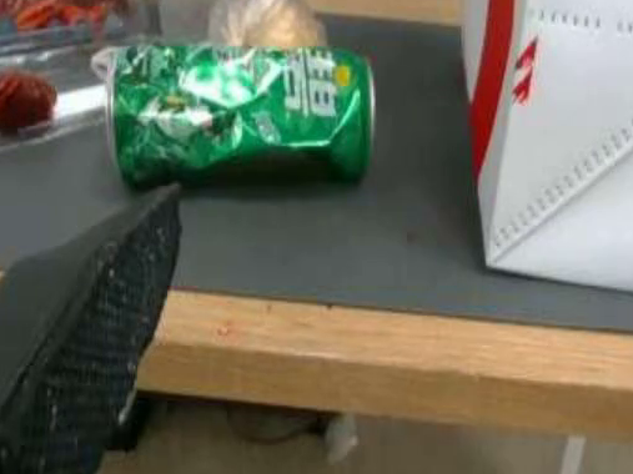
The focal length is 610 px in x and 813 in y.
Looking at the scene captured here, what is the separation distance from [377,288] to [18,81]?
26.0 centimetres

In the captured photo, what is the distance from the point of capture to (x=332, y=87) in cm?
34.6

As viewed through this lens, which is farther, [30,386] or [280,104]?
[280,104]

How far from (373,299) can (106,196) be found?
16.9cm

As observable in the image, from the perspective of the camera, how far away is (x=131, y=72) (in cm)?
34.4

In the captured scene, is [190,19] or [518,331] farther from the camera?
[190,19]

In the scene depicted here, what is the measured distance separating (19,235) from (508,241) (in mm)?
248

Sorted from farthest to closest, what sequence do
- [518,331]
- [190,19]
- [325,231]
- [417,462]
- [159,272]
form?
[417,462] → [190,19] → [325,231] → [518,331] → [159,272]

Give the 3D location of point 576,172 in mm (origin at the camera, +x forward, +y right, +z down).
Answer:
(266, 119, -22)

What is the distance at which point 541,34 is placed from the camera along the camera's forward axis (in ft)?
0.810

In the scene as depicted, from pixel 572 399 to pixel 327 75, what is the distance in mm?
187

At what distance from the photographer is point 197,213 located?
0.343m

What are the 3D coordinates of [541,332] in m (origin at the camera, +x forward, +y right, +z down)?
(0.264, 0.100, 0.032)

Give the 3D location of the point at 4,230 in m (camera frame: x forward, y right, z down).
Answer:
(0.331, -0.160, -0.003)

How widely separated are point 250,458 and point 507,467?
0.523 metres

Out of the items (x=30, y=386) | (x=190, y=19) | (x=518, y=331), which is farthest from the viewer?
(x=190, y=19)

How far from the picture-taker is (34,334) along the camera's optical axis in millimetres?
88

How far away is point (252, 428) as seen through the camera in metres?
1.305

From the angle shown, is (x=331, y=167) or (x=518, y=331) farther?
(x=331, y=167)

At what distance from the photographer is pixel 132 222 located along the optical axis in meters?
0.109

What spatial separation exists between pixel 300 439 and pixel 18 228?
1.010 meters

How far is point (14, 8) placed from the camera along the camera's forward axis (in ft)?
1.677

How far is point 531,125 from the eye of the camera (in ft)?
0.858
